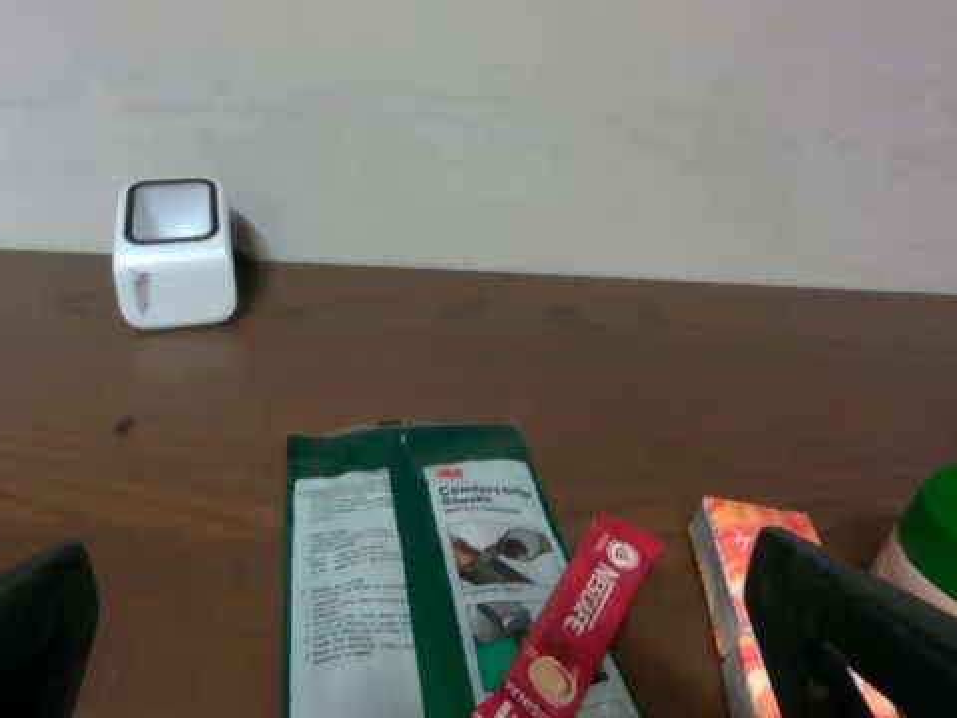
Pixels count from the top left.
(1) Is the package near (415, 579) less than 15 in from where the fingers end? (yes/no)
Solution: yes
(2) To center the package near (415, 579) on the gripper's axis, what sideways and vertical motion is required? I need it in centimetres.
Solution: 0.2 cm to the right, 13.8 cm down
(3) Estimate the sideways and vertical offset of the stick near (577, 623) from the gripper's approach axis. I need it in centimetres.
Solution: 6.8 cm to the right, 13.7 cm down
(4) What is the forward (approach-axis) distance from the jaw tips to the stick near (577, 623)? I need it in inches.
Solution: 4.8 in
